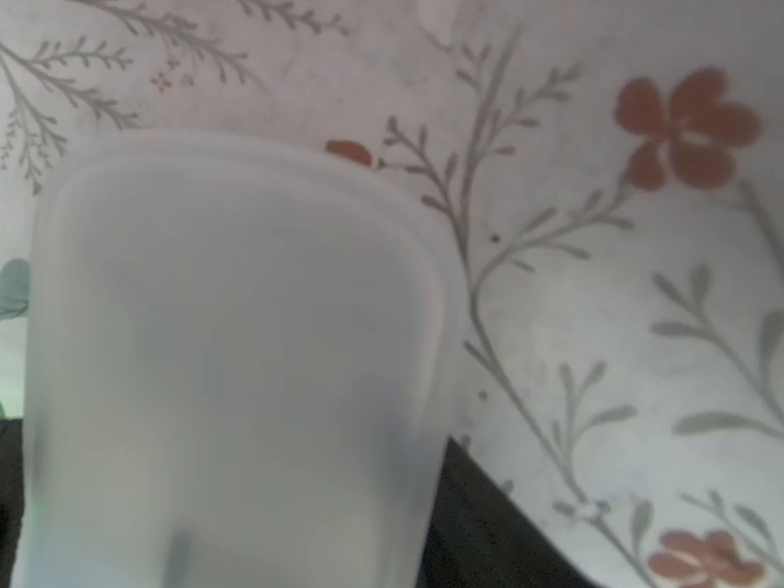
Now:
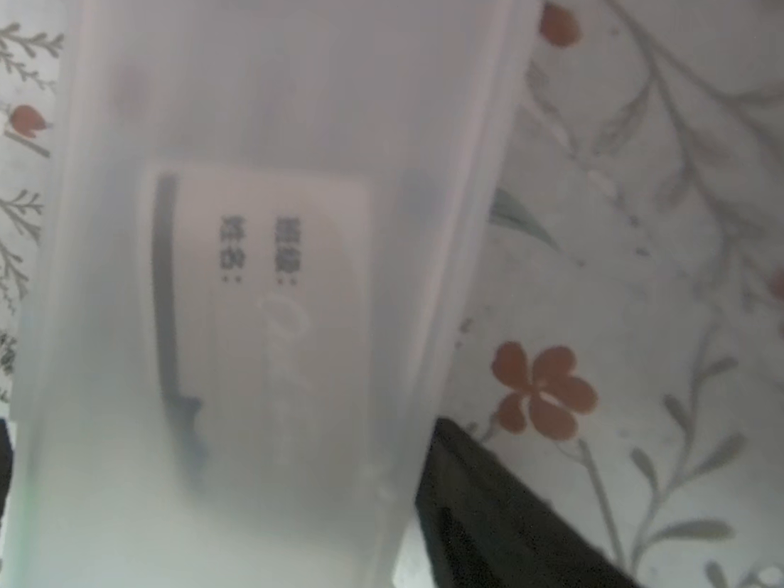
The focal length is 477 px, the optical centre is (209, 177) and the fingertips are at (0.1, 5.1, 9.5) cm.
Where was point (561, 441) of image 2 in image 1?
[716, 189]
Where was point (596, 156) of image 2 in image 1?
out of view
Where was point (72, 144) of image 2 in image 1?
out of view
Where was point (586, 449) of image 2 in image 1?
[751, 191]
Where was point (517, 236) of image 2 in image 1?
out of view
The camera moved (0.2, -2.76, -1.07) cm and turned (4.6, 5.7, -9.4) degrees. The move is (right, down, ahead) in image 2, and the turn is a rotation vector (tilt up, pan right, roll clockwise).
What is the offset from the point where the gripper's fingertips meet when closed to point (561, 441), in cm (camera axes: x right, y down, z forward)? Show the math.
Match in image 1: (716, 189)
Lens distortion: small, but non-square pixels can throw off triangulation
Depth ≈ 9.3 cm
Right of the camera ≈ 6.9 cm
Down from the camera ≈ 4.8 cm
Offset = (right, down, depth) − fingertips = (6.9, 4.8, 9.3) − (0.1, 5.1, 9.5) = (6.8, -0.3, -0.2) cm
If I closed now, would that point be between the fingertips? no
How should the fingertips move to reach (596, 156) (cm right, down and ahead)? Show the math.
Match in image 1: out of view, so can't triangulate
Depth ≈ 8.6 cm
Right of the camera = (x − centre x) × depth ÷ focal length = (596 − 209) × 8.6 ÷ 477 = 7.0 cm
Down from the camera = (y − centre y) × depth ÷ focal length = (156 − 177) × 8.6 ÷ 477 = -0.4 cm
Offset = (right, down, depth) − fingertips = (7.0, -0.4, 8.6) − (0.1, 5.1, 9.5) = (6.9, -5.5, -0.9) cm
If I closed now, would that point be between the fingertips? no
